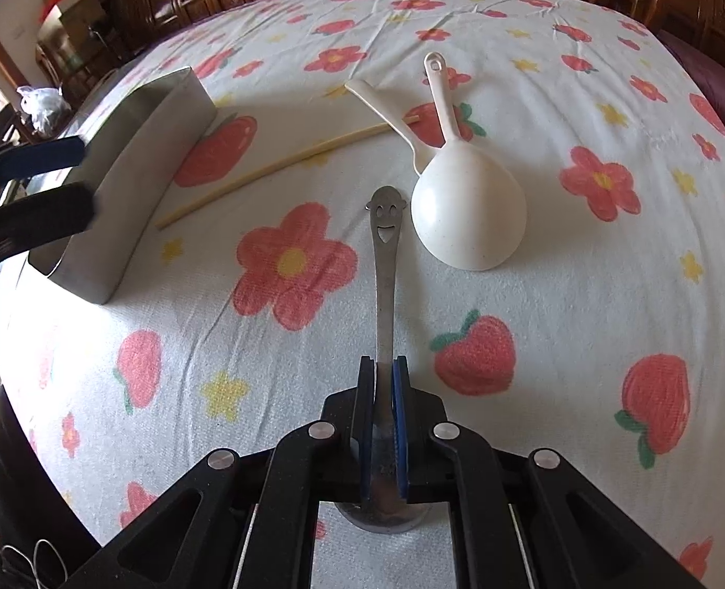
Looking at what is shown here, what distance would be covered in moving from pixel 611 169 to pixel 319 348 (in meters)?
0.198

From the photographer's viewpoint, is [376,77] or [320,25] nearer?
[376,77]

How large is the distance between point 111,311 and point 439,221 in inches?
8.86

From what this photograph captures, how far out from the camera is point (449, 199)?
5.20 inches

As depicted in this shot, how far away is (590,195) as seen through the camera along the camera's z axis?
14.0 centimetres

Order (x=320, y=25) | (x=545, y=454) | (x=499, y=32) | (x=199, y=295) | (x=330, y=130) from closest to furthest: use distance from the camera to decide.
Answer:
1. (x=545, y=454)
2. (x=199, y=295)
3. (x=330, y=130)
4. (x=499, y=32)
5. (x=320, y=25)

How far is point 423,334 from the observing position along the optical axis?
13.4cm

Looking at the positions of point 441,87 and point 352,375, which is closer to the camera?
point 352,375

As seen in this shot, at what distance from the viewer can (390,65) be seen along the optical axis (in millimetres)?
217

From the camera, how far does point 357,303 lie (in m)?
0.145

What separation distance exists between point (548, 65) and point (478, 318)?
242 mm

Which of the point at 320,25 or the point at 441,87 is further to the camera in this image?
the point at 320,25

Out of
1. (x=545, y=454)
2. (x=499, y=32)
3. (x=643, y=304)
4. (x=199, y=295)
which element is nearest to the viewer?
(x=545, y=454)

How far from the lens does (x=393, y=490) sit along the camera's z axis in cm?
11.1

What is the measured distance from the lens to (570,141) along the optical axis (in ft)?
0.512

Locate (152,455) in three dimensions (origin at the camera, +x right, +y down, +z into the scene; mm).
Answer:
(-119, 90, 136)

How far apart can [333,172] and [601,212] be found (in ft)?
0.506

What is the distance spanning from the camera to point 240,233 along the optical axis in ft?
0.577

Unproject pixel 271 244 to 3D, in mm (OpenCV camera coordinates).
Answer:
(-49, -26, 168)

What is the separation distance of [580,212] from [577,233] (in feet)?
0.049

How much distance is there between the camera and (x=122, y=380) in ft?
0.519

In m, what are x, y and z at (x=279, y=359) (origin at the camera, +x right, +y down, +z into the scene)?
(-0.038, 0.030, 0.142)

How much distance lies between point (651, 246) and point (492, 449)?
15.0 centimetres
